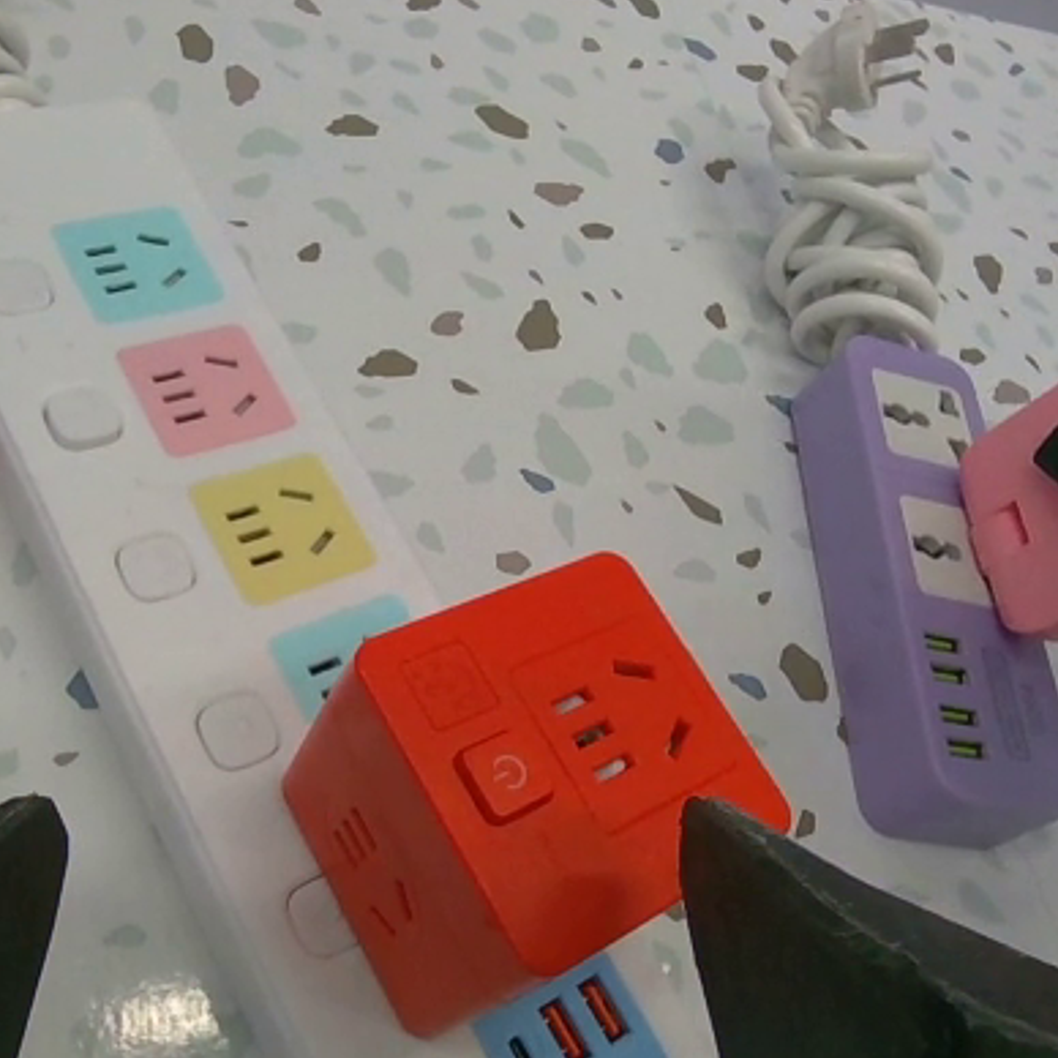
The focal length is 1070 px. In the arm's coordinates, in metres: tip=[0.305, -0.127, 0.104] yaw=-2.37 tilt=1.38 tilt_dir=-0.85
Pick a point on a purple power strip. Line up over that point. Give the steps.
Purple power strip: at (963, 759)
Going straight down, the gripper lands at: (290, 940)
Offset right in the image ≈ 0.172 m
Offset up in the image ≈ 0.060 m
Image right, in the arm's axes = (cos(yaw), sin(yaw)) = (cos(-2.37), sin(-2.37)) = (-0.717, -0.697)
Image up, in the arm's axes = (-sin(yaw), cos(yaw)) = (0.697, -0.717)
Move = offset right × image right + offset up × image up = 0.172 × (-0.717, -0.697) + 0.060 × (0.697, -0.717) = (-0.082, -0.163) m
Goal = tip + move = (0.305, -0.127) + (-0.082, -0.163) = (0.223, -0.290) m
Length of the move = √((-0.082)² + (-0.163)²) = 0.182 m
Lined up to begin with (within 0.02 m)? 0.182 ≥ 0.02, so no
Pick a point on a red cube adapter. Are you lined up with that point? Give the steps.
Red cube adapter: at (503, 759)
Going straight down, the gripper lands at: (290, 940)
Offset right in the image ≈ 0.022 m
Offset up in the image ≈ 0.014 m
Image right, in the arm's axes = (cos(yaw), sin(yaw)) = (cos(-2.37), sin(-2.37)) = (-0.717, -0.697)
Image up, in the arm's axes = (-sin(yaw), cos(yaw)) = (0.697, -0.717)
Move = offset right × image right + offset up × image up = 0.022 × (-0.717, -0.697) + 0.014 × (0.697, -0.717) = (-0.006, -0.025) m
Goal = tip + move = (0.305, -0.127) + (-0.006, -0.025) = (0.299, -0.152) m
Length of the move = √((-0.006)² + (-0.025)²) = 0.026 m
Lined up (within 0.02 m)? 0.026 ≥ 0.02, so no
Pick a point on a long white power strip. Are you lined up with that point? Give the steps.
Long white power strip: at (194, 500)
Going straight down, the gripper lands at: (290, 940)
Offset right in the image ≈ -0.028 m
Offset up in the image ≈ 0.097 m
Image right, in the arm's axes = (cos(yaw), sin(yaw)) = (cos(-2.37), sin(-2.37)) = (-0.717, -0.697)
Image up, in the arm's axes = (-sin(yaw), cos(yaw)) = (0.697, -0.717)
Move = offset right × image right + offset up × image up = -0.028 × (-0.717, -0.697) + 0.097 × (0.697, -0.717) = (0.088, -0.050) m
Goal = tip + move = (0.305, -0.127) + (0.088, -0.050) = (0.393, -0.177) m
Length of the move = √(0.088² + (-0.050)²) = 0.101 m
Lined up (within 0.02 m)? 0.101 ≥ 0.02, so no
